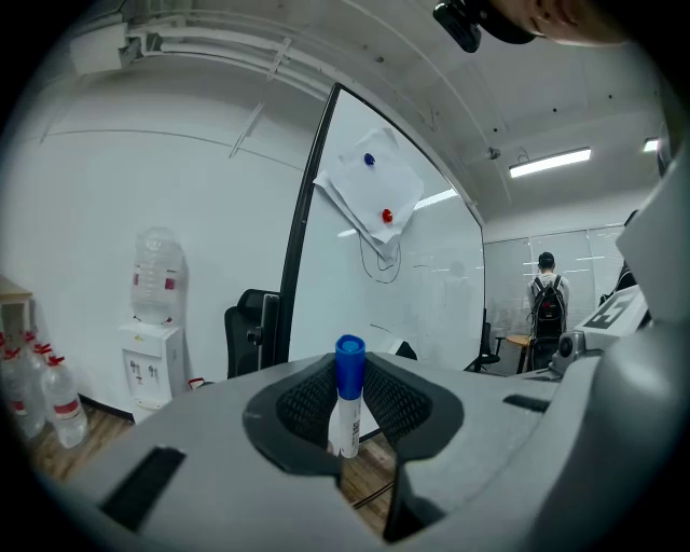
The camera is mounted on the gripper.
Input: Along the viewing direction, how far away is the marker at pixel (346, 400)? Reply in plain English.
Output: I'd say 10.0 cm.
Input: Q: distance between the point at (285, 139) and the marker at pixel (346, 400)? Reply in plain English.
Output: Straight line: 181.1 cm.
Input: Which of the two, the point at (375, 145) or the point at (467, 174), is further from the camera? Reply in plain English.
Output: The point at (467, 174) is deeper.
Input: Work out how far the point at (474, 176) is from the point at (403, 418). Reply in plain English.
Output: ~362.6 cm
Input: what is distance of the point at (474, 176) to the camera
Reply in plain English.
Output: 220.2 cm, roughly.
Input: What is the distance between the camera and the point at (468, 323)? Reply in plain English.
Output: Its depth is about 66.9 cm.
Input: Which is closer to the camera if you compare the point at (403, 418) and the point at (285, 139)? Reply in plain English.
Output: The point at (403, 418) is closest.
